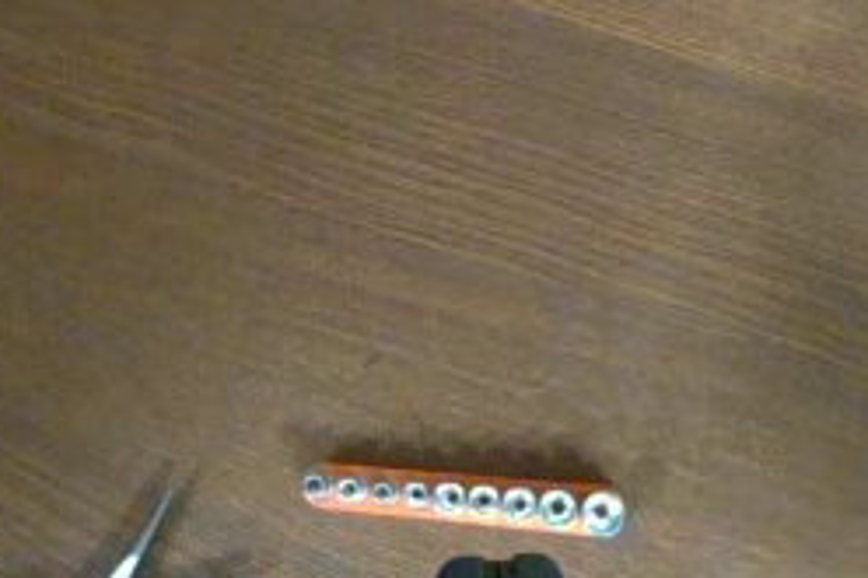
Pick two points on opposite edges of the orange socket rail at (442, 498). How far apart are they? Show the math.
Real span ≈ 12.2 cm
Endpoints: (301, 488), (623, 512)
Apparent span = √((623 - 301)² + (512 - 488)²) = 323 px
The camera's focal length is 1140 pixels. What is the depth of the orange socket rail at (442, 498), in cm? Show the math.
Depth = focal length · real span / apparent span = 1140 · 12.2 / 323 = 43.1 cm
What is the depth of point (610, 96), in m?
0.47
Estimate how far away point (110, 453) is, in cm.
45.0
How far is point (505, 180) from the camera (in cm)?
46.3
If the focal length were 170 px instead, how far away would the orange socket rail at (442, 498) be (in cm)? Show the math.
Depth = focal length · real span / apparent span = 170 · 12.2 / 323 = 6.4 cm
